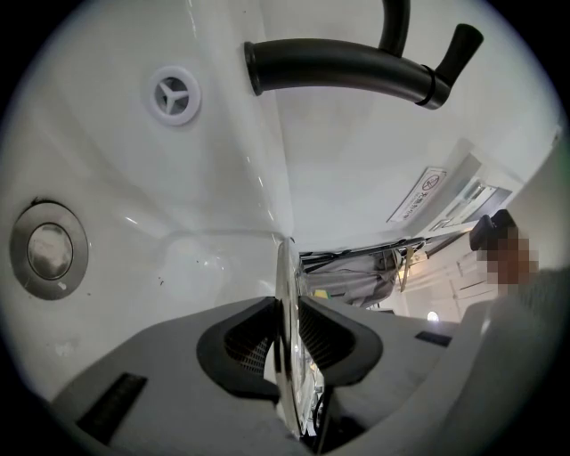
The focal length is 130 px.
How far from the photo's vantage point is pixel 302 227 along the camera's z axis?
408 mm

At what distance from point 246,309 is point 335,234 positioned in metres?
0.44

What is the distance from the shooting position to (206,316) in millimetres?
64

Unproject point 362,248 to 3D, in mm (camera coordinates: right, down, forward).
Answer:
(352, 98, 568)

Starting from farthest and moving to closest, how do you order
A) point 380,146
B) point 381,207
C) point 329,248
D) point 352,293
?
point 352,293, point 329,248, point 381,207, point 380,146

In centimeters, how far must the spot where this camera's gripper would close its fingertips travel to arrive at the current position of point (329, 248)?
48.2

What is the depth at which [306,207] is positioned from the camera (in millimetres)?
332

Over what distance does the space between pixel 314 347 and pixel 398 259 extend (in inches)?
35.42

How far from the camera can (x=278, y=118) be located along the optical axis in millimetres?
153

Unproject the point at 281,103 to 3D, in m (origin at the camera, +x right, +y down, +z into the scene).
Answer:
(-0.006, -0.164, 0.140)

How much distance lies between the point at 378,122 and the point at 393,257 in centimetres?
80.9

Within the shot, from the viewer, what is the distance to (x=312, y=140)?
0.633ft

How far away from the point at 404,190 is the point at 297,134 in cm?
34.2

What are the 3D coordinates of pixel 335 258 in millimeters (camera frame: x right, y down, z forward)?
(211, 135, 557)

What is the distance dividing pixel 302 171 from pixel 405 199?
0.36 m

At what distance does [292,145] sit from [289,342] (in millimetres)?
250

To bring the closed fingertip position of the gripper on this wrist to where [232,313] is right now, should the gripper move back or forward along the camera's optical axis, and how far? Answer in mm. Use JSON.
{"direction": "back", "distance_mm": 38}

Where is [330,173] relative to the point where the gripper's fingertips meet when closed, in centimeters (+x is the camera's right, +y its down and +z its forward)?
(8.0, -16.3, 14.1)

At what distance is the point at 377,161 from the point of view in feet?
0.75

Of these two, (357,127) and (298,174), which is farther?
(298,174)

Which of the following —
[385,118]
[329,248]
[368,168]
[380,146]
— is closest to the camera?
[385,118]

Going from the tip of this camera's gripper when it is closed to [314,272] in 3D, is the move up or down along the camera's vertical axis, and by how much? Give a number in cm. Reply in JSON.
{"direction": "down", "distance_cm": 20.2}

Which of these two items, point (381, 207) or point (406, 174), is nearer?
point (406, 174)

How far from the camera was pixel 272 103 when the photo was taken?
0.14 metres

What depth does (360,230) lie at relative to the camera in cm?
46.3

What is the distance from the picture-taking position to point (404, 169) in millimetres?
244

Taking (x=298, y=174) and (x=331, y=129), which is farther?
(x=298, y=174)
